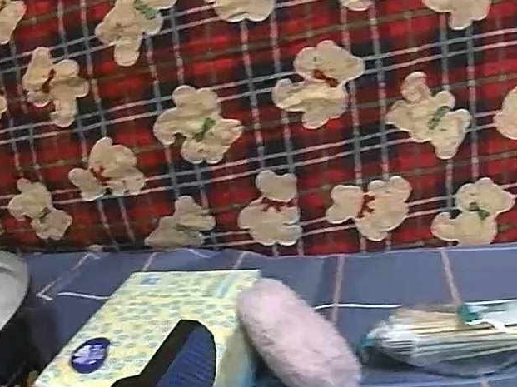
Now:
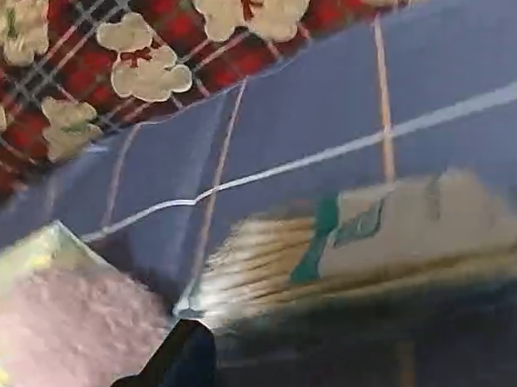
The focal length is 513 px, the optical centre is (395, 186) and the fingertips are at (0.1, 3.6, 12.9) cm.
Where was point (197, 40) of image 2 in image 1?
[319, 215]
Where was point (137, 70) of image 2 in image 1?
[265, 214]
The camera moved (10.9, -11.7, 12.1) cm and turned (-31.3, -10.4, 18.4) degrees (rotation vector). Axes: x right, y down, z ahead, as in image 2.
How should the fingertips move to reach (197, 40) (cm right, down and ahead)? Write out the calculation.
Same point in image 1: (319, 215)
Lens distortion: too large to triangulate
Depth ≈ 29.6 cm
Right of the camera ≈ -12.4 cm
Down from the camera ≈ -9.2 cm
From the fingertips = (right, down, depth) - fingertips = (-12.4, -9.2, 29.6) - (0.1, 3.6, 12.9) = (-12.5, -12.8, 16.7) cm
Between the fingers? no
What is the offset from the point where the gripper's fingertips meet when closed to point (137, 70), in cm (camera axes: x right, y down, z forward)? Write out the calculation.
Same point in image 1: (265, 214)
Lens distortion: too large to triangulate
Depth ≈ 30.2 cm
Right of the camera ≈ -17.0 cm
Down from the camera ≈ -7.7 cm
From the fingertips = (right, down, depth) - fingertips = (-17.0, -7.7, 30.2) - (0.1, 3.6, 12.9) = (-17.1, -11.3, 17.3) cm
Between the fingers? no
